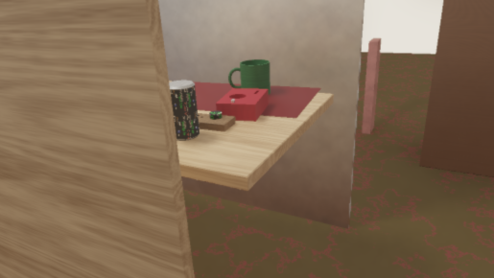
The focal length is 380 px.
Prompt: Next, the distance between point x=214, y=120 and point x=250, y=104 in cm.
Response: Approx. 9.5 centimeters

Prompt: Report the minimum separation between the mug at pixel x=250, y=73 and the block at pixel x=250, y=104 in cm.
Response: Approx. 6.5 centimeters

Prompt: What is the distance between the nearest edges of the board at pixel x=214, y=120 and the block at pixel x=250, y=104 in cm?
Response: Approx. 1.0 centimeters

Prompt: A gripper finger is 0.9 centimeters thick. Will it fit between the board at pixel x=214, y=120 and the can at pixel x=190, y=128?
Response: Yep

